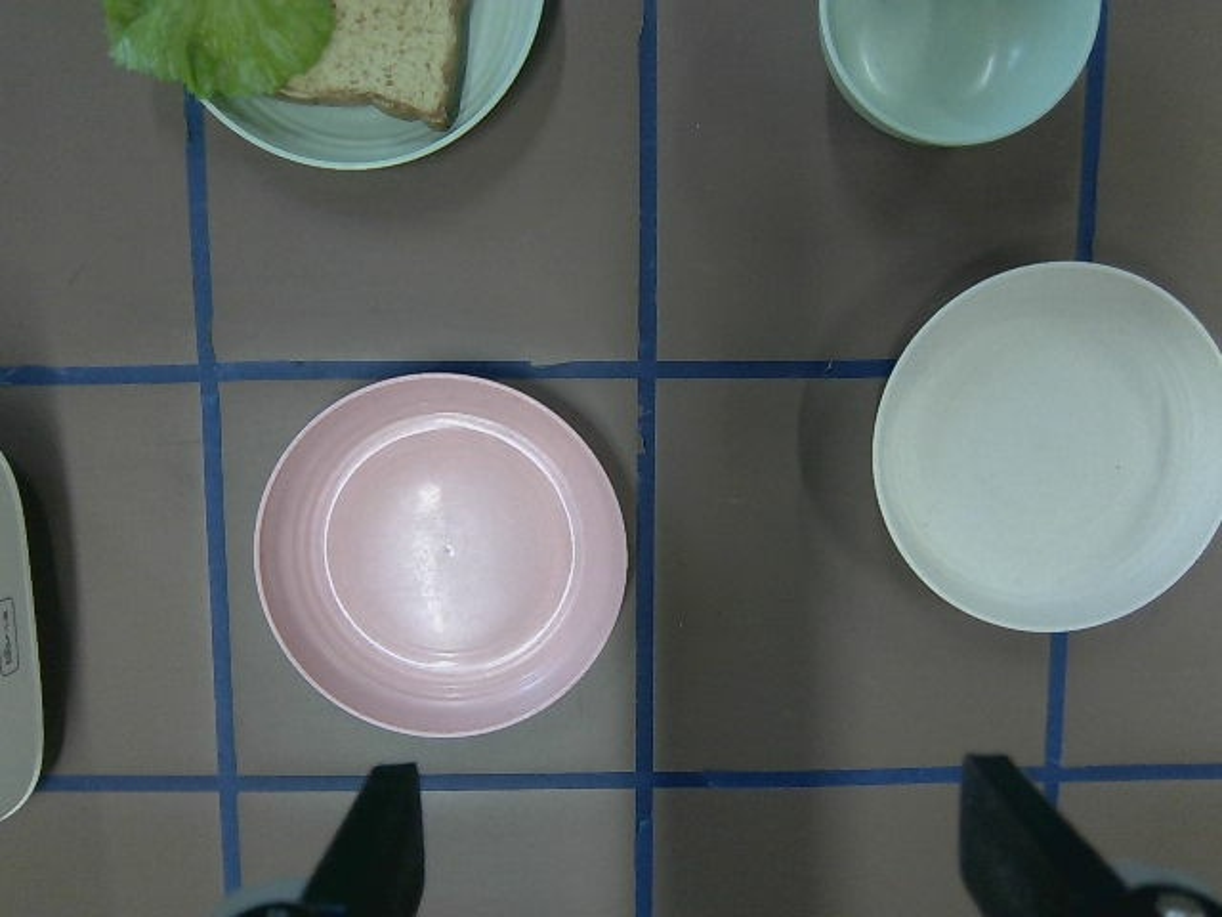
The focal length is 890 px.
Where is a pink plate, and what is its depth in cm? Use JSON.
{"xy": [443, 553], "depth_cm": 49.9}
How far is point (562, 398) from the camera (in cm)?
49.3
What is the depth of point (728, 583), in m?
0.506
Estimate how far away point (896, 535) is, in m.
0.476
